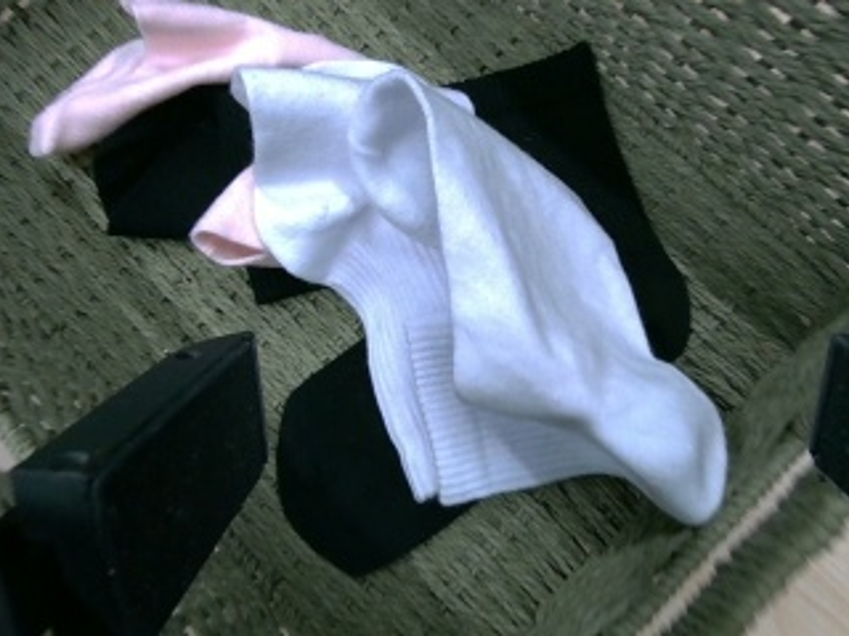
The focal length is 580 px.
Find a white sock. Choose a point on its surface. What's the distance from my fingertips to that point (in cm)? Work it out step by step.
Where the fingertips would meet: pixel (533, 351), depth ~ 11.2 cm
White sock: pixel (412, 213), depth ~ 21.3 cm
Ahead = object depth - fingertip depth = 21.3 - 11.2 = 10.1 cm
Right of the fingertips ~ -3.6 cm
Down from the fingertips ~ -4.5 cm
Straight-line distance = sqrt(ahead**2 + right**2 + down**2) = sqrt(10.1**2 + (-3.6)**2 + (-4.5)**2) = 11.6 cm
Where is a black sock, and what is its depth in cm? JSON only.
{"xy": [356, 515], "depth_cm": 22.1}
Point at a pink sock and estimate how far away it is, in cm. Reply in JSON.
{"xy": [200, 41], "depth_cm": 23.3}
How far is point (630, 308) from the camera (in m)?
0.197
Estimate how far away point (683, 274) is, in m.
0.244
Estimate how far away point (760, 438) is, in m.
0.181
